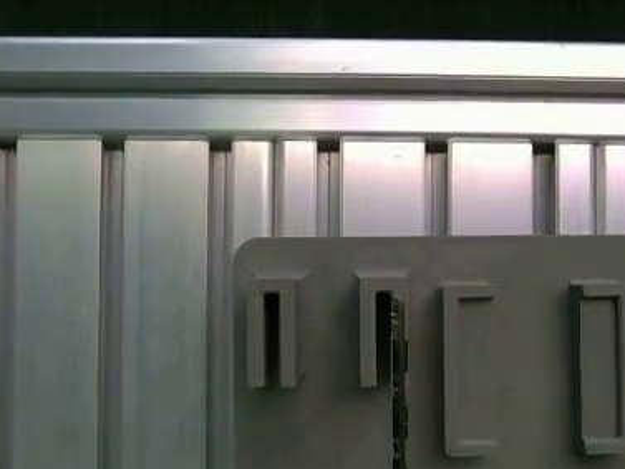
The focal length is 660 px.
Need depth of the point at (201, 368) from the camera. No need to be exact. 24 cm
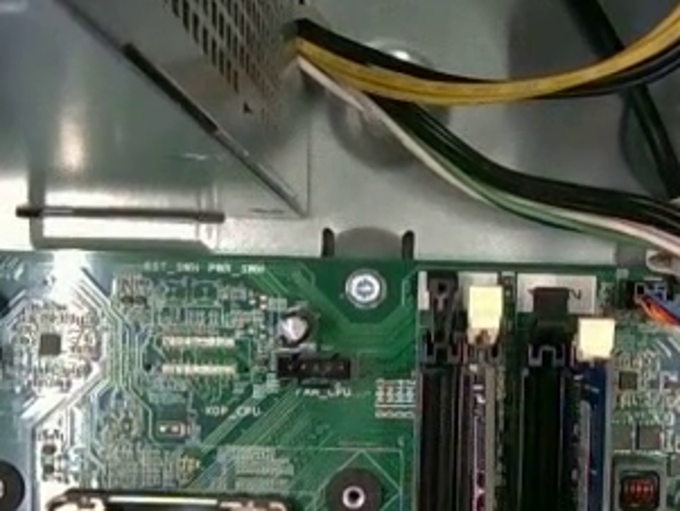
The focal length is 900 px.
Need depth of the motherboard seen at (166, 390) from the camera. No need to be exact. 19 cm
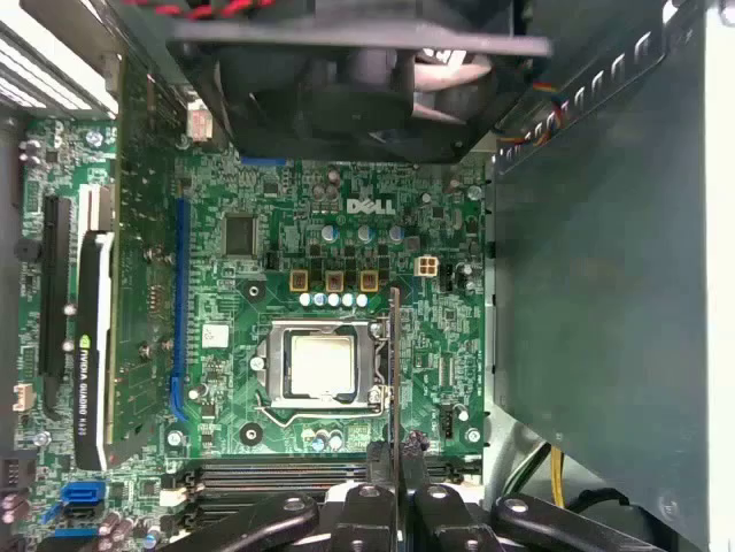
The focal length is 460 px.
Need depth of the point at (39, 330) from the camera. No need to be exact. 23 cm
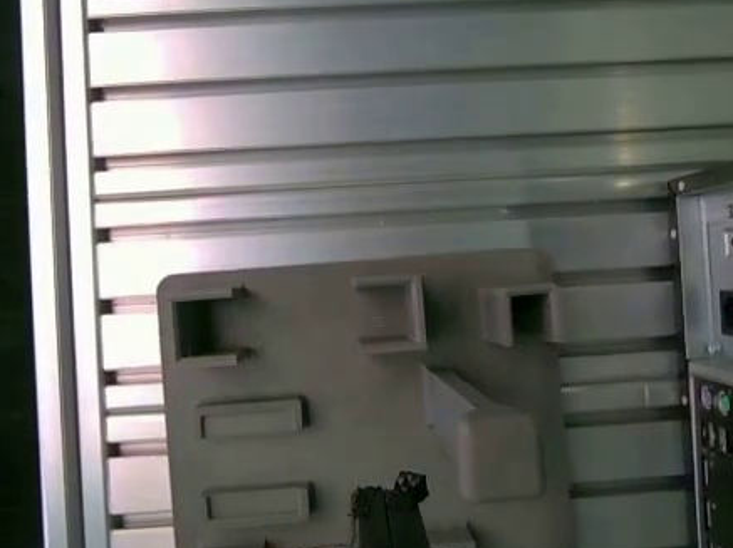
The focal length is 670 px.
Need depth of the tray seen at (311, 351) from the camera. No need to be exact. 36 cm
